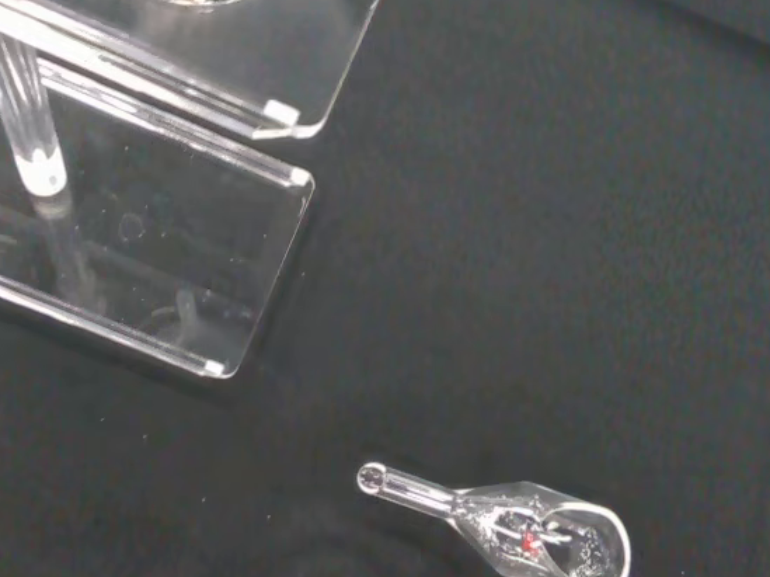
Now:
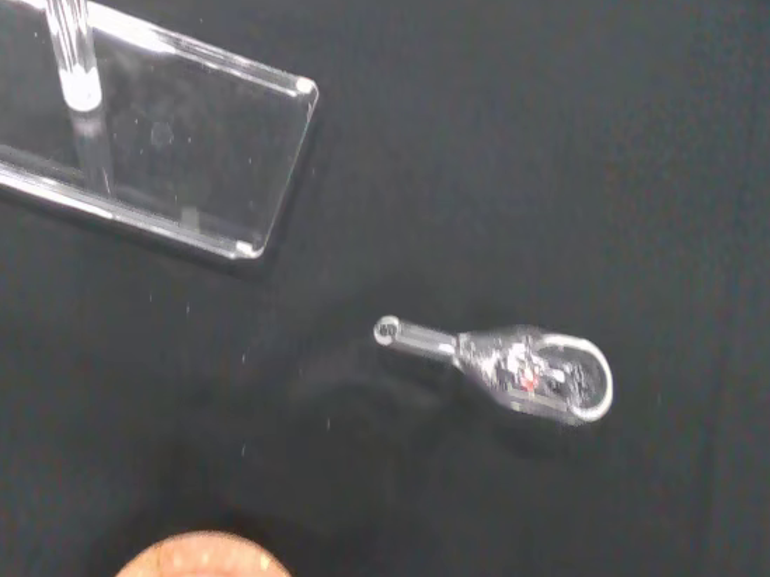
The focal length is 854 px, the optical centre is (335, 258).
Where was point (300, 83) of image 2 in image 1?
[295, 174]
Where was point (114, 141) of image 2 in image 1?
[76, 233]
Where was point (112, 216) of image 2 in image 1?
[71, 321]
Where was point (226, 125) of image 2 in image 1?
[207, 219]
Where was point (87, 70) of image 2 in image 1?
[49, 155]
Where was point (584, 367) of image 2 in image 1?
[598, 532]
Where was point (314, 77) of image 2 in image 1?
[311, 168]
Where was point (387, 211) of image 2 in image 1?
[384, 328]
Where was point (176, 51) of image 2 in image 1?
[156, 129]
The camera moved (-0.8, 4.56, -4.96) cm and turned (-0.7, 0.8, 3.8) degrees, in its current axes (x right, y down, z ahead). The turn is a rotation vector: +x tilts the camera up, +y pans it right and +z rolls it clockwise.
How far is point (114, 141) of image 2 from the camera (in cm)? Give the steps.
Match in image 1: (76, 233)
Lens distortion: small
With the camera's turn undone = (76, 233) rotated by (0.7, -0.8, -3.8) degrees = (61, 240)
Shift in y = 240 − 141 = 99 px
Pixels from centre = 240 − 258 = -18 px
Depth = (focal length × move down − pixels from centre × move ahead) ÷ shift = (854 × 4.56 − (-18) × (-4.96)) ÷ 99 = (3894.24 − 89.28) ÷ 99 = 3804.96 ÷ 99 = 38.4 cm
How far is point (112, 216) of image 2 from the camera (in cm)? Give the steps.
Match in image 1: (71, 321)
Lens distortion: small
With the camera's turn undone = (71, 321) rotated by (0.7, -0.8, -3.8) degrees = (63, 329)
Shift in y = 329 − 216 = 113 px
Pixels from centre = 329 − 258 = 71 px
Depth = (focal length × move down − pixels from centre × move ahead) ÷ shift = (854 × 4.56 − 71 × (-4.96)) ÷ 113 = (3894.24 − (-352.16)) ÷ 113 = 4246.4 ÷ 113 = 37.6 cm
